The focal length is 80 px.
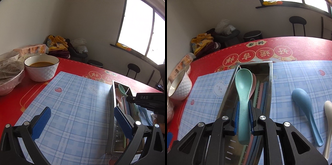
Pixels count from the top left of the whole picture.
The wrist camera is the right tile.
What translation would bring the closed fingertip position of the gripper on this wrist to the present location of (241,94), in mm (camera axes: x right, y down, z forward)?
(-5, -20, 5)

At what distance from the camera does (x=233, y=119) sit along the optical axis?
0.074 meters

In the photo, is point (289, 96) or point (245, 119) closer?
point (245, 119)

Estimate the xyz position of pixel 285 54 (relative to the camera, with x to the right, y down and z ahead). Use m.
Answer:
(0.129, -0.098, 0.245)

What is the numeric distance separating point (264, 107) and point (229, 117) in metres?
0.095

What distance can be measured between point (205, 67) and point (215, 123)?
0.371 meters

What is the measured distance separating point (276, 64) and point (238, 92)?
15.5 cm

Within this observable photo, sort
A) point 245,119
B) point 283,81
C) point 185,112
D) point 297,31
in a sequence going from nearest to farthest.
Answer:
point 245,119
point 283,81
point 185,112
point 297,31

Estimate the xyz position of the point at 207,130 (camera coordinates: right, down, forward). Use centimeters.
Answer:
(-4.2, 4.8, 5.9)

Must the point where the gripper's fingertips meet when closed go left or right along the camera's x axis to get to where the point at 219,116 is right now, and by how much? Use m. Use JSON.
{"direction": "left", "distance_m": 0.048}

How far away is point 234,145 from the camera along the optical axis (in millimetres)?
123

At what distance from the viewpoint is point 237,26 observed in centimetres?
85.1

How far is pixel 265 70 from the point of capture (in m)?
0.200

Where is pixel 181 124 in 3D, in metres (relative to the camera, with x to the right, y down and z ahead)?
(-0.257, 0.163, 0.182)

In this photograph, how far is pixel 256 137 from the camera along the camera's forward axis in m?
0.124

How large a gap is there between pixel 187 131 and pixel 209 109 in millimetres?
134

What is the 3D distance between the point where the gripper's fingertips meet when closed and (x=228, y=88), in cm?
6.3

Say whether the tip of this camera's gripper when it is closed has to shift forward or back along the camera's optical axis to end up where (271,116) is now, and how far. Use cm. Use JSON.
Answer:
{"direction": "forward", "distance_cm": 1.9}

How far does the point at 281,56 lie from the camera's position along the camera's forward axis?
9.54 inches

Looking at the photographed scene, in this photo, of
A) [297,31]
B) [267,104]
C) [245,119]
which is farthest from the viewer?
[297,31]

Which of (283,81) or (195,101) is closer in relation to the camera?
(283,81)

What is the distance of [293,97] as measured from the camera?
14.9cm

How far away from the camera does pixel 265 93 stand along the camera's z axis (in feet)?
0.584

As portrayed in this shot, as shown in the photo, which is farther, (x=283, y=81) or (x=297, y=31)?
(x=297, y=31)

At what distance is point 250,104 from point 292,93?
106mm

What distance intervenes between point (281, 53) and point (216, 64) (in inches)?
10.83

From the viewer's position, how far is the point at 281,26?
789 mm
